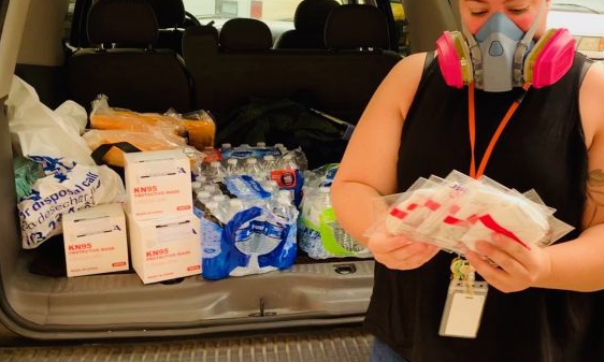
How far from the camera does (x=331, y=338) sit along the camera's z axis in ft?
6.93

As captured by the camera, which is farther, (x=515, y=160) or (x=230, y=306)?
(x=230, y=306)

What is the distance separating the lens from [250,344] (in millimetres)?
2100

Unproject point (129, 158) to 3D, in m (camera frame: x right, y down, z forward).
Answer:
(-0.58, -0.08, 2.30)

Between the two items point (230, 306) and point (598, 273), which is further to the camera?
point (230, 306)

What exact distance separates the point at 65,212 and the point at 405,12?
1.99 m

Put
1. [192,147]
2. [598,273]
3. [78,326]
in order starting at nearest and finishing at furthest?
[598,273] < [78,326] < [192,147]

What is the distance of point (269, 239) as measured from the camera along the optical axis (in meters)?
2.36

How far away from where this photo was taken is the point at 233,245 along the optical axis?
2.32m

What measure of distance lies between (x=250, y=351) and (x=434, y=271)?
2.73 feet

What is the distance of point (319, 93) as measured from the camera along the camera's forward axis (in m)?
3.59

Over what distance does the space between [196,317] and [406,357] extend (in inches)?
34.3

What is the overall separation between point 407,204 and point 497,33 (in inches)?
16.8

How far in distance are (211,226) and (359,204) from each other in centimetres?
96

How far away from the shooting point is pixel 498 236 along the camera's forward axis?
115 cm

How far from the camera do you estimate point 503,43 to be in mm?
1348

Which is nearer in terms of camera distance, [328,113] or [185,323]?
[185,323]

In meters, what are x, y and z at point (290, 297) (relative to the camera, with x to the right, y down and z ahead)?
(-0.04, 0.39, 2.29)

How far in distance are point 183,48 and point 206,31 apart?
0.15 meters

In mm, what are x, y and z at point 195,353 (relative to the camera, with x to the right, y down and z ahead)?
(-322, 523, 2048)

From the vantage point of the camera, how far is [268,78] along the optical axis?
355 centimetres

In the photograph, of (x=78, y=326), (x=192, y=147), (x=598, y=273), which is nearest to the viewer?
(x=598, y=273)

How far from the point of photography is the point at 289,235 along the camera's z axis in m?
2.39
